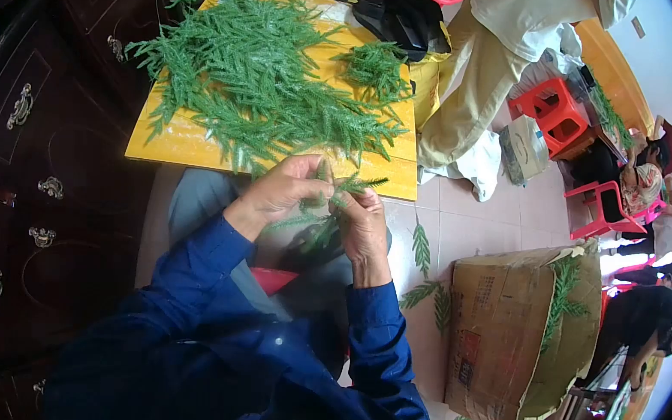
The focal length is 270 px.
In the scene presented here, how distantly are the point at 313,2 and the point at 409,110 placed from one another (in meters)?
0.440

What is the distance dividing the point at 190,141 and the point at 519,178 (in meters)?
1.540

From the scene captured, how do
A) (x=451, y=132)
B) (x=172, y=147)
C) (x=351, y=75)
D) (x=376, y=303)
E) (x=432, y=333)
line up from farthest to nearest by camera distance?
(x=432, y=333), (x=451, y=132), (x=351, y=75), (x=172, y=147), (x=376, y=303)

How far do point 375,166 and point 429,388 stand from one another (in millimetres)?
1093

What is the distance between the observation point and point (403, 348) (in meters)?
0.375

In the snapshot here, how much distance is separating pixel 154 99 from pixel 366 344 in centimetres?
62.2

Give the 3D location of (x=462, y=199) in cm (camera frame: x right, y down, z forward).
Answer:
(60.9, -4.4, 117.1)

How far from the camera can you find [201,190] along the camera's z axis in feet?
1.403

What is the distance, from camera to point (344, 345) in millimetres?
466

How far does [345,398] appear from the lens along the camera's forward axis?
0.265m

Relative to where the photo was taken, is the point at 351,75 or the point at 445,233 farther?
the point at 445,233

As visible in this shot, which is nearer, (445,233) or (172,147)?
(172,147)

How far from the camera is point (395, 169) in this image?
0.518 m

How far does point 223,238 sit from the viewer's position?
0.318 metres

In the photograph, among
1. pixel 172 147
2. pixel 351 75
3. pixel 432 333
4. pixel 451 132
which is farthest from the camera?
pixel 432 333

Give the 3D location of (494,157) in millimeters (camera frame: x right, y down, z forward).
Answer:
(801, -250, 1141)

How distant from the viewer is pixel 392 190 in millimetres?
501

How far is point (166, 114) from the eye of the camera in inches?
16.67

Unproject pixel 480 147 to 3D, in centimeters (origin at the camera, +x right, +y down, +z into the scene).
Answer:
(68.9, -28.5, 109.2)

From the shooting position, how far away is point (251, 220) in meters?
0.324

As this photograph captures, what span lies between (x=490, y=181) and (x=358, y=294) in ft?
3.641

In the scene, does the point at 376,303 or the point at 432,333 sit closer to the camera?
the point at 376,303

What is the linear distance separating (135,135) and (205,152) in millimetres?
172
